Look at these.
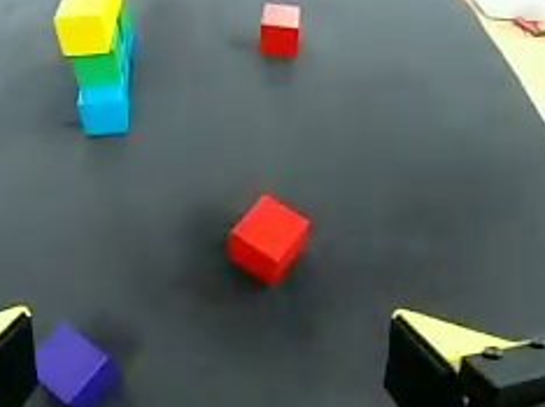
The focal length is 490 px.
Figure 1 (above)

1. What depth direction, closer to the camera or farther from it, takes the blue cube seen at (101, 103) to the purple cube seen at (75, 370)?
closer
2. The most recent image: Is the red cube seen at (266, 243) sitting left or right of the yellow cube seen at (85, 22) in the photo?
right
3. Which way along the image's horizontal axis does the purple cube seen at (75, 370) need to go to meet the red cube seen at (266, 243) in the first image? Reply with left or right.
right
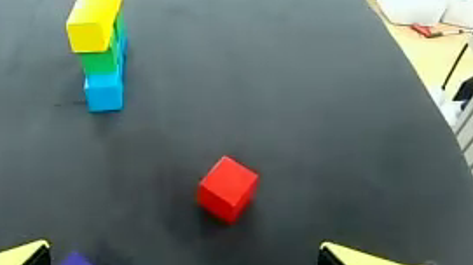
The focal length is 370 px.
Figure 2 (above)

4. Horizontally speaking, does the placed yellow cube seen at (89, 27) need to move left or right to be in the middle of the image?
right
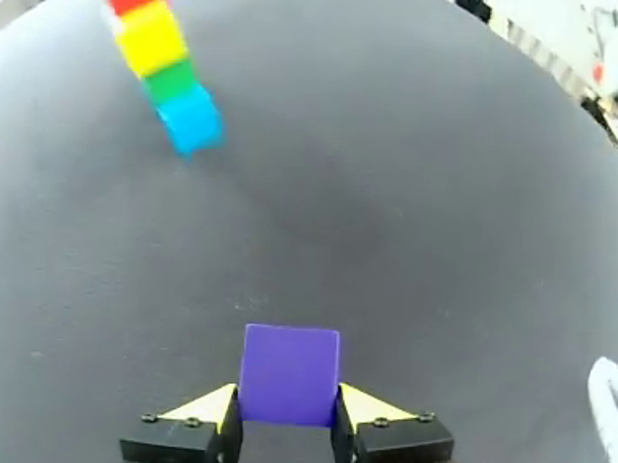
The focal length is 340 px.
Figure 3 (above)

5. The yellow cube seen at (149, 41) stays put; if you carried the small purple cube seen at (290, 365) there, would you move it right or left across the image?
left
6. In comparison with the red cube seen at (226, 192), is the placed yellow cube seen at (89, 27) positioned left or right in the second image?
left
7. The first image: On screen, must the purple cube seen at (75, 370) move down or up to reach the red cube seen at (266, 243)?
up
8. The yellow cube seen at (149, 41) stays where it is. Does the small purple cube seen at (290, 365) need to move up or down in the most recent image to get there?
up
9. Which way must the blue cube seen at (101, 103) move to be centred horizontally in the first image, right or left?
right
